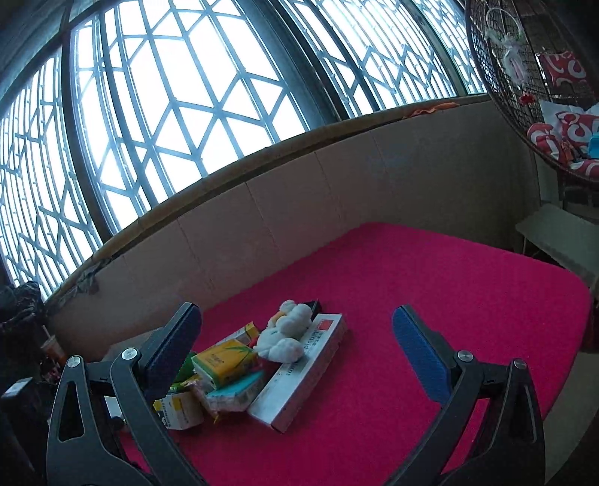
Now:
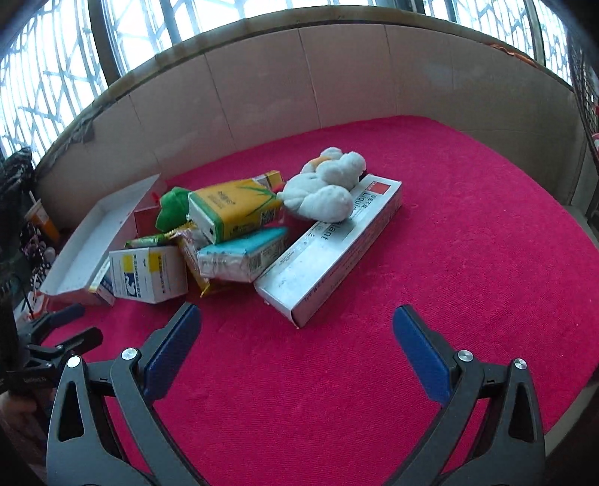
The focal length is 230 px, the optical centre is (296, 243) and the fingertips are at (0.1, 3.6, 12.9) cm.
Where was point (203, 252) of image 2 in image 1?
[209, 396]
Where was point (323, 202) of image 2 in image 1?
[280, 351]
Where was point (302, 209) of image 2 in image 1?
[270, 357]
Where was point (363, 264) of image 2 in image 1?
[322, 383]
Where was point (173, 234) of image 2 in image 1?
[187, 383]
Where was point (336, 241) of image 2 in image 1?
[296, 374]
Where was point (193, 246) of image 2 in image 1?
[202, 391]
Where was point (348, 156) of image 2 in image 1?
[297, 308]
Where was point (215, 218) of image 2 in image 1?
[212, 374]
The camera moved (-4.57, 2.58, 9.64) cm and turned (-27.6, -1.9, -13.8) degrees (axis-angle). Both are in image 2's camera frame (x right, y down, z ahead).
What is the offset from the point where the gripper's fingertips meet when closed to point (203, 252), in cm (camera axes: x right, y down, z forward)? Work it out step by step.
Match in image 1: (209, 396)
Lens distortion: too large to triangulate
Depth by eye ≈ 17.3 cm
Right of the camera ≈ -7.5 cm
Down from the camera ≈ 0.7 cm
Offset = (right, down, depth) − fingertips = (-7.5, 0.7, 17.3) − (0.1, 3.6, 12.9) = (-7.6, -2.9, 4.4) cm
Between the fingers? no
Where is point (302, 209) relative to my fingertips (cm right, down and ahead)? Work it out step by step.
Match in image 1: (270, 357)
Lens distortion: too large to triangulate
Depth by eye ≈ 20.3 cm
Right of the camera = (x − centre x) × depth ÷ focal length = (302 − 296) × 20.3 ÷ 230 = 0.5 cm
Down from the camera = (y − centre y) × depth ÷ focal length = (209 − 243) × 20.3 ÷ 230 = -3.0 cm
Offset = (right, down, depth) − fingertips = (0.5, -3.0, 20.3) − (0.1, 3.6, 12.9) = (0.4, -6.6, 7.4) cm
Between the fingers? no
